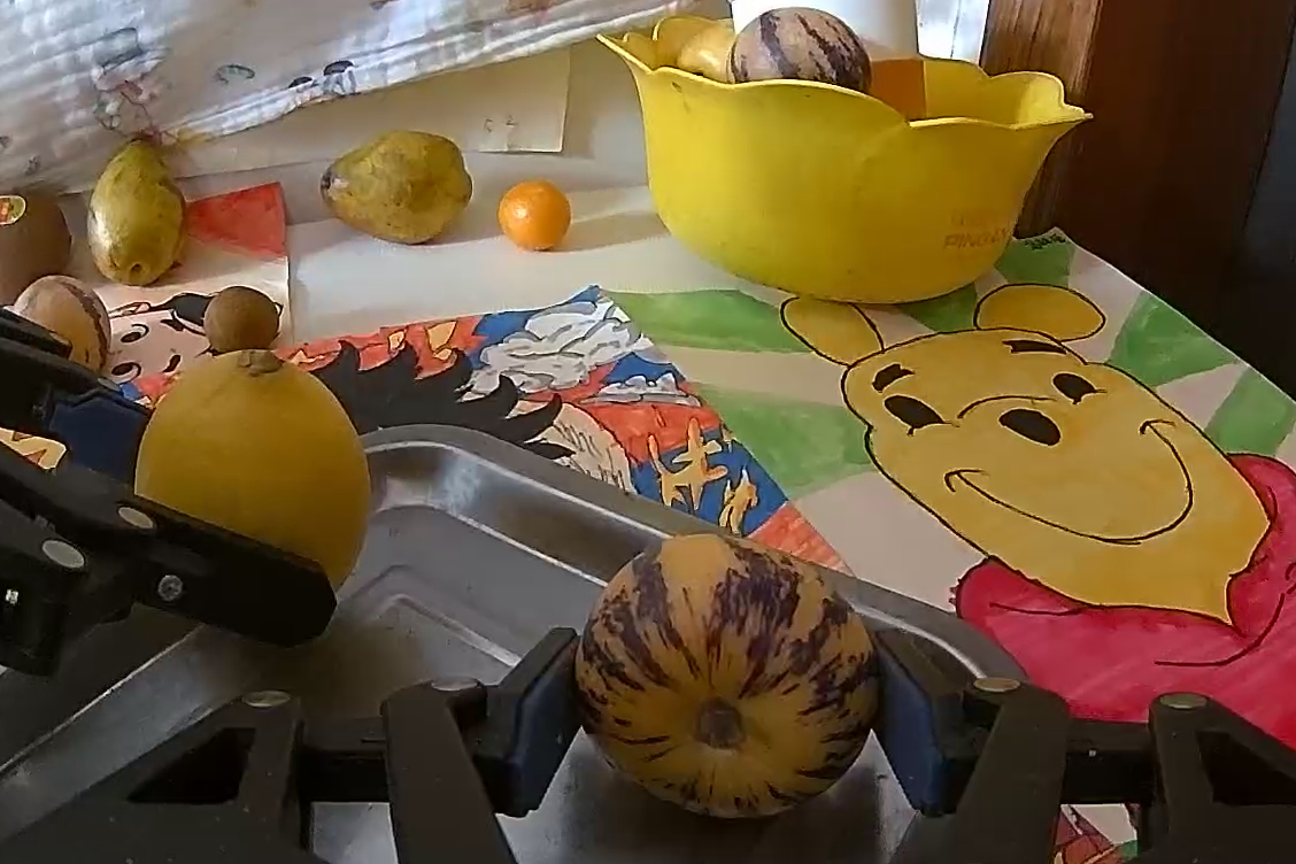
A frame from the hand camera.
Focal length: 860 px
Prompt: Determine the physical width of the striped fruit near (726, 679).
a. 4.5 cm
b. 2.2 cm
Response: a

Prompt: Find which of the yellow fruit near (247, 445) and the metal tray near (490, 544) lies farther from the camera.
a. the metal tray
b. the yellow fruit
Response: a

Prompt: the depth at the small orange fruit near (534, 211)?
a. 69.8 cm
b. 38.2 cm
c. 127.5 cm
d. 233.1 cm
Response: b

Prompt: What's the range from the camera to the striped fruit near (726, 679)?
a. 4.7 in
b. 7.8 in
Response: a

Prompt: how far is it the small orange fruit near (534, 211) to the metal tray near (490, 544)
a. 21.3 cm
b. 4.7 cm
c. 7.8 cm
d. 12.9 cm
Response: a

